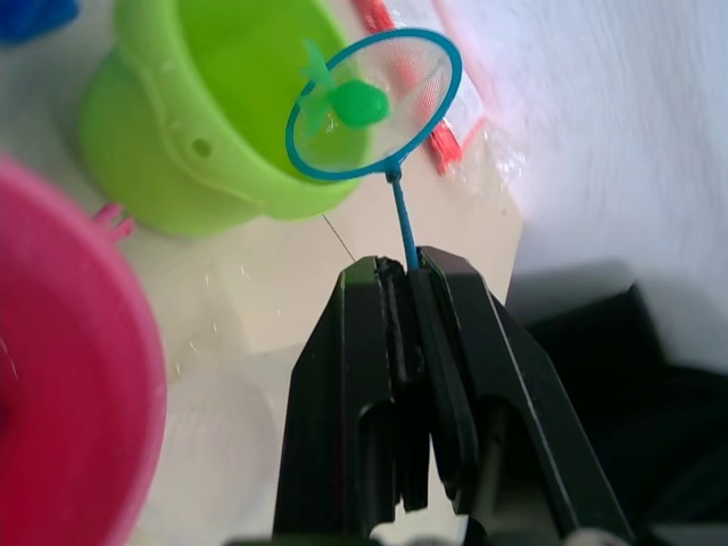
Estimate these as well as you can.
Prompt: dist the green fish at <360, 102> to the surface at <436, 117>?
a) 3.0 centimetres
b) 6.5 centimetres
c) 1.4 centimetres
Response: a) 3.0 centimetres

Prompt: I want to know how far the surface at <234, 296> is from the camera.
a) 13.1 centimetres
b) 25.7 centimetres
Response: b) 25.7 centimetres

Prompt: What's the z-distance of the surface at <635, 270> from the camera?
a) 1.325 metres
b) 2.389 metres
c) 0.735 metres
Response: c) 0.735 metres

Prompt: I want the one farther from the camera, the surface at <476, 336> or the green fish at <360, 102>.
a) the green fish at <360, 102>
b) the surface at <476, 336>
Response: a) the green fish at <360, 102>

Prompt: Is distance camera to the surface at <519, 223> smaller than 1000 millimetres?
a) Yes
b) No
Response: a) Yes

